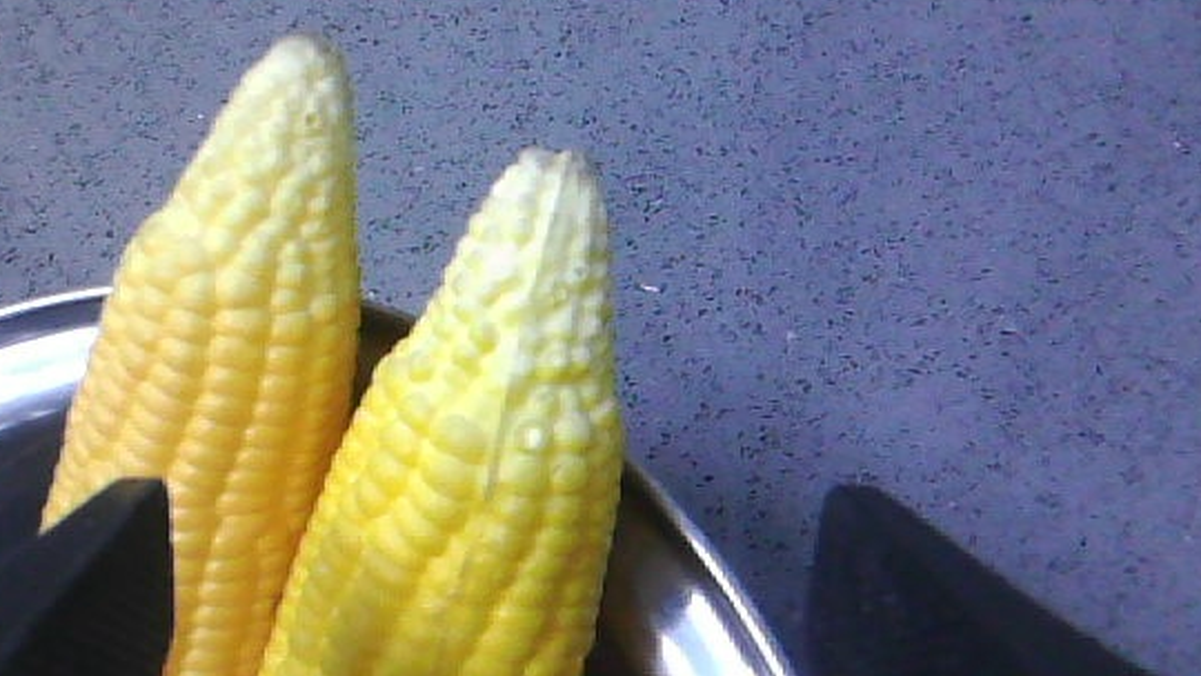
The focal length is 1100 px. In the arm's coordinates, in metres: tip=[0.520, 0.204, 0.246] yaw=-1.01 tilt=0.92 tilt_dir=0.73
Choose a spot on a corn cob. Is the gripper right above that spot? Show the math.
Corn cob: at (216, 388)
Going straight down, the gripper lands at: (554, 642)
Error right in the picture ≈ -0.048 m
Error up in the picture ≈ 0.035 m
Picture right, in the arm's axes = (cos(yaw), sin(yaw)) = (cos(-1.01), sin(-1.01)) = (0.532, -0.847)
Picture up, in the arm's axes = (-sin(yaw), cos(yaw)) = (0.847, 0.532)
Move = error right × picture right + error up × picture up = -0.048 × (0.532, -0.847) + 0.035 × (0.847, 0.532) = (0.004, 0.059) m
Target = tip + move = (0.520, 0.204) + (0.004, 0.059) = (0.524, 0.263) m
Distance to move = √(0.004² + 0.059²) = 0.059 m
Lined up (within 0.02 m)? 0.059 ≥ 0.02, so no
